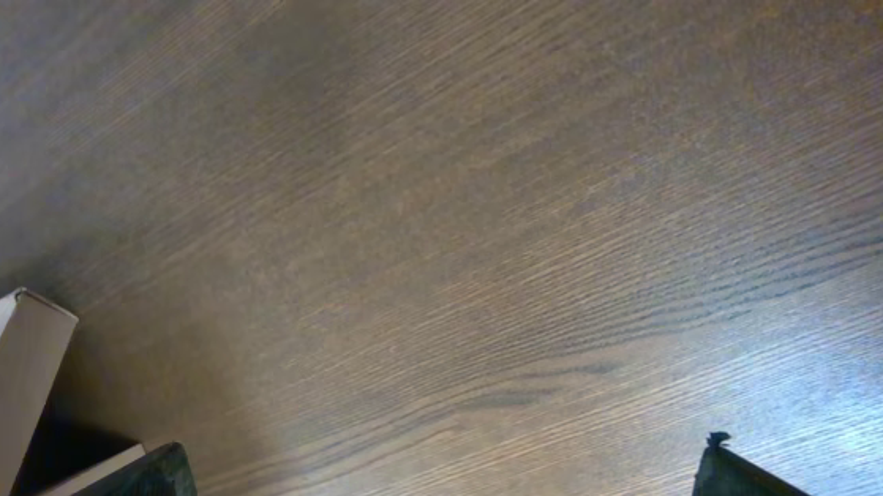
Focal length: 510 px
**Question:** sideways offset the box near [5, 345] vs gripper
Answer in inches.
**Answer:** left by 11 inches

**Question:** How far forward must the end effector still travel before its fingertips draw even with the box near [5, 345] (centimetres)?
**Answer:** 19 centimetres

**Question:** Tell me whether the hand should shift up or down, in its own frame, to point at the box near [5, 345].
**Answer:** down

